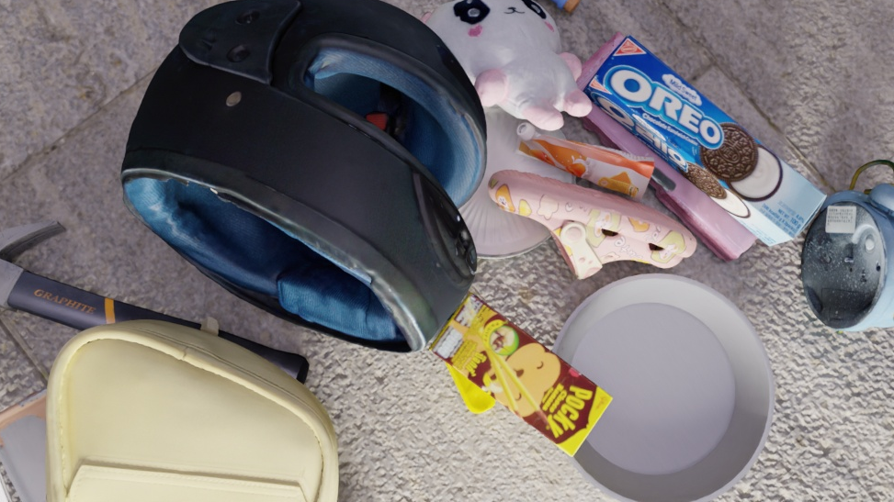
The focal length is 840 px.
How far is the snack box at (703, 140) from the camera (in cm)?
75.5
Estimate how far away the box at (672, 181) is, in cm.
80.2
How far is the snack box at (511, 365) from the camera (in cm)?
71.0
